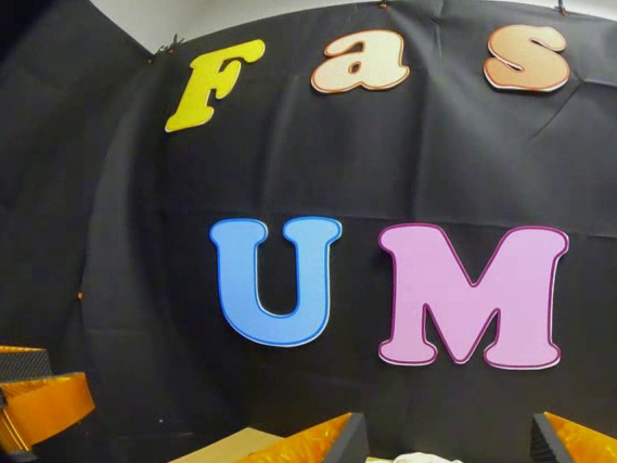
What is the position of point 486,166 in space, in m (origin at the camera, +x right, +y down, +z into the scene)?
(0.326, -0.149, 0.587)

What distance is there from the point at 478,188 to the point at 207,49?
0.944 m

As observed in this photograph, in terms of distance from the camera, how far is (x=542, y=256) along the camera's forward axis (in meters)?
0.508

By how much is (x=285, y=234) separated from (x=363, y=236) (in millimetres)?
173

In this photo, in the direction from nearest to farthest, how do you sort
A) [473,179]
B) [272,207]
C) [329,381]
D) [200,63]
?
1. [473,179]
2. [329,381]
3. [272,207]
4. [200,63]

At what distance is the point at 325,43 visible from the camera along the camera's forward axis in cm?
82.8

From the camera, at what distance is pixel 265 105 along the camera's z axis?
82.6 cm

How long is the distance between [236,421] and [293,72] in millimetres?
997

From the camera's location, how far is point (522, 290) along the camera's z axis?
1.695ft

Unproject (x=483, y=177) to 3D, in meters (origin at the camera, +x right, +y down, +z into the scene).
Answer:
(0.319, -0.123, 0.586)

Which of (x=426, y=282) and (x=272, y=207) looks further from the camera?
(x=272, y=207)

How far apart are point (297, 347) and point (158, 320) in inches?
14.38

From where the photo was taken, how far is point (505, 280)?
532 mm

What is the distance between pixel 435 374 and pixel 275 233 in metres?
0.466

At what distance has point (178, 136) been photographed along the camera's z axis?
83.7 centimetres

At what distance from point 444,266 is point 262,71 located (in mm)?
721

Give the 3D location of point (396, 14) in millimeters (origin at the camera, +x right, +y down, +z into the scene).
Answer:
(156, -679, 766)

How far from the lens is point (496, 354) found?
525mm

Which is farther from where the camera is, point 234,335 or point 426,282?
point 234,335

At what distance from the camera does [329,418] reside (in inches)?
27.43

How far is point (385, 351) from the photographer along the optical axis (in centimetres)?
62.2

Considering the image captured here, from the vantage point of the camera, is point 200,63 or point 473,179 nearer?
point 473,179

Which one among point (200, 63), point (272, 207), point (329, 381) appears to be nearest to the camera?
point (329, 381)
